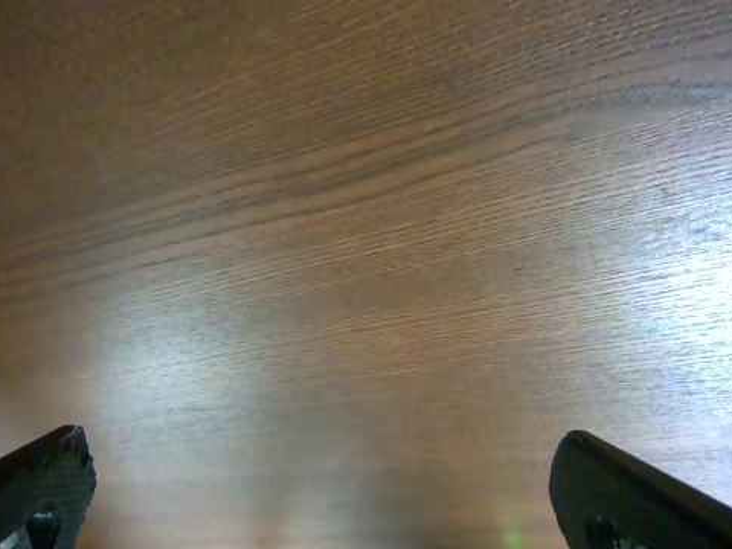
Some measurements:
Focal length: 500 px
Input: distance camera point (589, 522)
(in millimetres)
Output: 87 millimetres.
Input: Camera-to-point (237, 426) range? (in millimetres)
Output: 327 millimetres.
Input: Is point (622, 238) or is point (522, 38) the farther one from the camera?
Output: Point (622, 238).
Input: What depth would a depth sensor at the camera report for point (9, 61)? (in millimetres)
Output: 221 millimetres.
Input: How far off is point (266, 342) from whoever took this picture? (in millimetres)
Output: 287 millimetres.
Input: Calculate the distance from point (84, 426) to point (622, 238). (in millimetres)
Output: 371 millimetres.
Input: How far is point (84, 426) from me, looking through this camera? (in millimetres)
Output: 353 millimetres.
